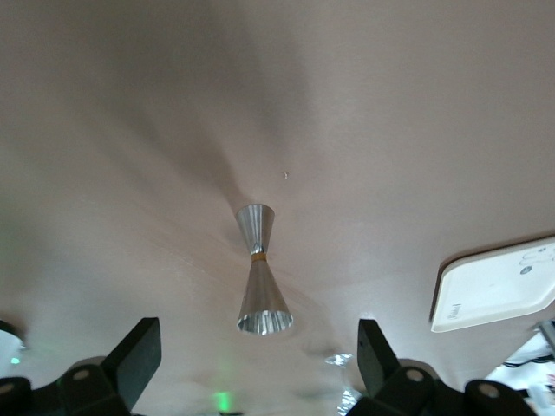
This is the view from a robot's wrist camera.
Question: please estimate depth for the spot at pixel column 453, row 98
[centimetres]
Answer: 26.4 cm

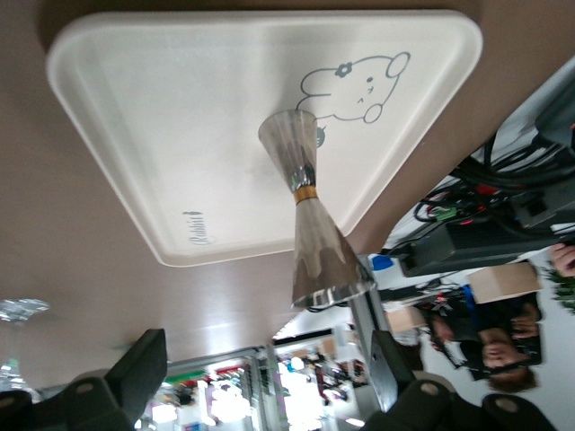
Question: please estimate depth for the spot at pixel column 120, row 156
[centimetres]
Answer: 22.2 cm

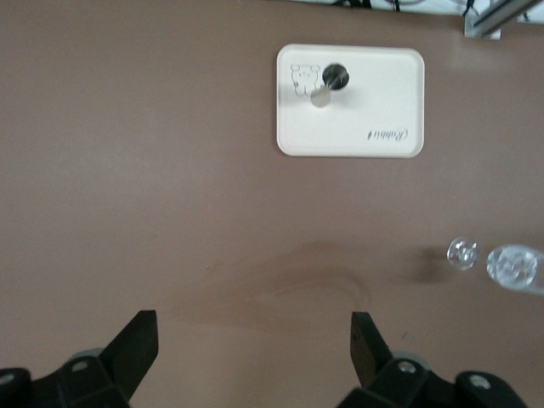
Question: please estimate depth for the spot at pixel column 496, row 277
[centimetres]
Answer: 59.3 cm

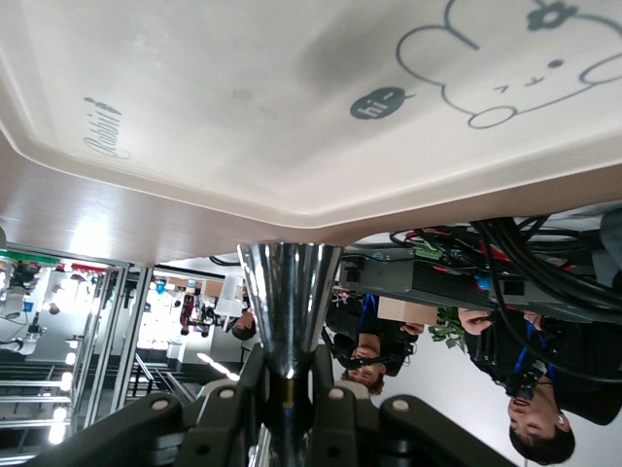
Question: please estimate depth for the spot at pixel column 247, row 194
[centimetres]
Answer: 30.3 cm

